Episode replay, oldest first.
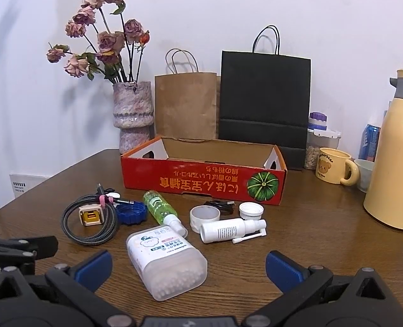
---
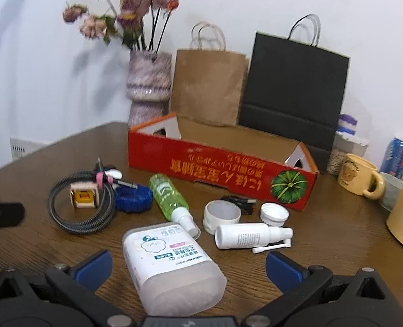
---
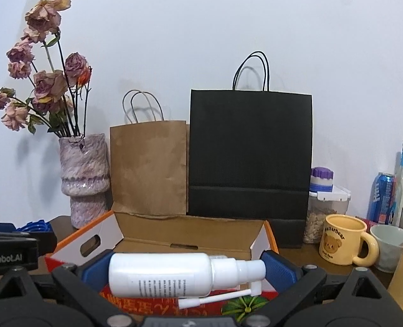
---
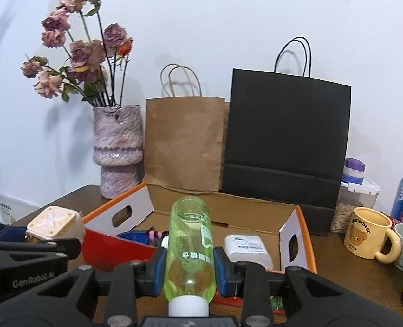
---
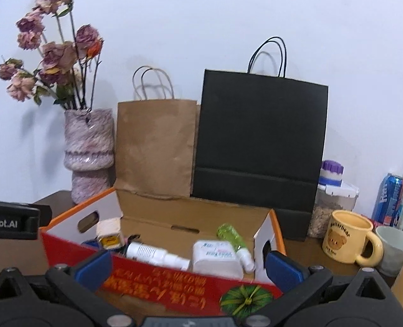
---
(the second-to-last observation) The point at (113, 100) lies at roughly 52.1cm from the camera.
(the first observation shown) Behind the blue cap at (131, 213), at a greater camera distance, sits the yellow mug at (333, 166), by 19.9cm.
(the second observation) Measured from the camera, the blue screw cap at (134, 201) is 28.7cm away.
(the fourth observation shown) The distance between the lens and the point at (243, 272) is 9.5cm.
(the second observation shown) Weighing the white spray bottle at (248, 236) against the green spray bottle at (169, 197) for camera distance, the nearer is the white spray bottle.
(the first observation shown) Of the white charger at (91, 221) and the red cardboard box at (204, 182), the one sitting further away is the red cardboard box.
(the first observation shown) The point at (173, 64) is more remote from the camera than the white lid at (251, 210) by 37.5cm.
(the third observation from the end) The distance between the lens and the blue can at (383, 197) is 49.6cm.
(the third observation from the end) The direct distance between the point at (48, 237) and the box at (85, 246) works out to 24.5cm.
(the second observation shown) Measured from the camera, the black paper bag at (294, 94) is 55.4cm away.
